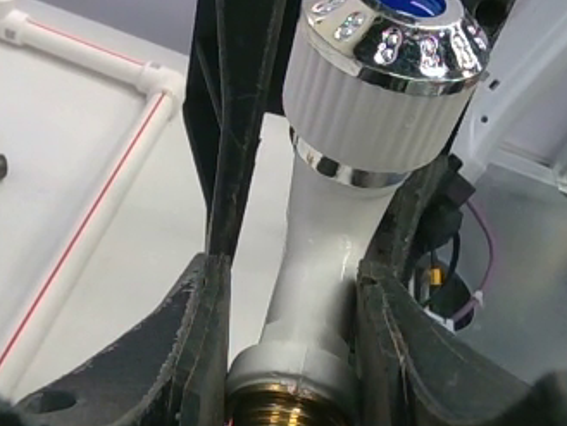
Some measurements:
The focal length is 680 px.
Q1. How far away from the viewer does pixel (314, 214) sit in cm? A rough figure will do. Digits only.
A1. 14

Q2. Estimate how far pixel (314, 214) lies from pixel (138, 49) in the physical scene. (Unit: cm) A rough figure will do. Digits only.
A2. 67

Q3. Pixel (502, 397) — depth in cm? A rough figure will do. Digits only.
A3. 7

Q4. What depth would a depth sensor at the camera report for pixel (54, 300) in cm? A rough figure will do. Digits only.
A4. 47

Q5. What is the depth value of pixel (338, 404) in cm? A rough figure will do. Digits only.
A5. 12

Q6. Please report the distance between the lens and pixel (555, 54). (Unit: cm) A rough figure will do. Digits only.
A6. 48

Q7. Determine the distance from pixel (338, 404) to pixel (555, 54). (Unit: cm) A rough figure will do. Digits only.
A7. 43

